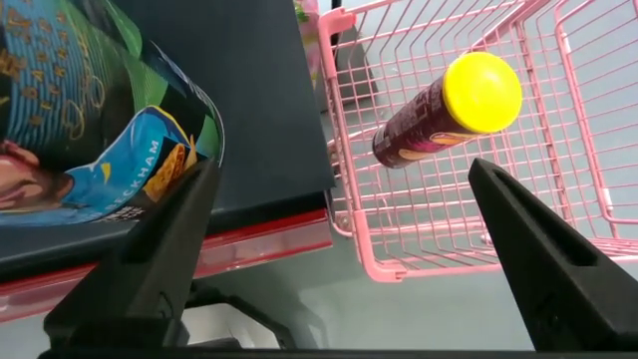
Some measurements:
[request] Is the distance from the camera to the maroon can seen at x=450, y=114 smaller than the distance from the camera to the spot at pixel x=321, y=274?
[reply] yes
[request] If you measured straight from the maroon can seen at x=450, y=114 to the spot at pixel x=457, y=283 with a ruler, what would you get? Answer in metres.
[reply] 0.883 metres
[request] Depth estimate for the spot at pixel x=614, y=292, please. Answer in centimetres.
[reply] 6.9 centimetres
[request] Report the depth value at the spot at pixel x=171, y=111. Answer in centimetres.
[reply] 9.7 centimetres
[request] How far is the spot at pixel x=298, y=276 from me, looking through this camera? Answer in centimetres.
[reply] 100.1 centimetres
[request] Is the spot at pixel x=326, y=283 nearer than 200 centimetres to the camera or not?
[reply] yes
